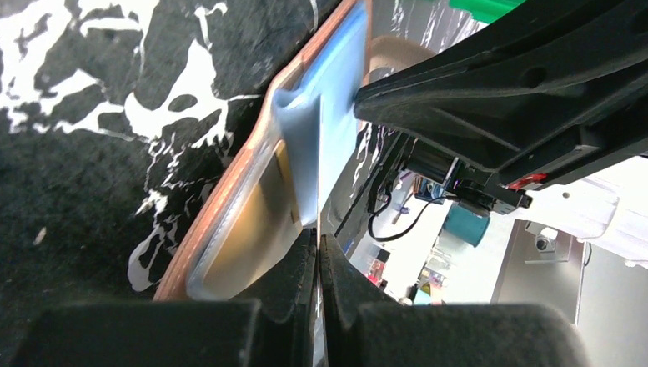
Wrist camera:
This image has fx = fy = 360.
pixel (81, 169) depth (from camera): 7.4 cm
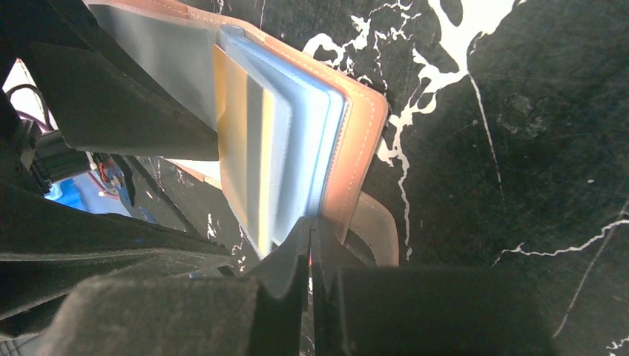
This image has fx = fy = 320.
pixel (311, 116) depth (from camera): 11.6 cm
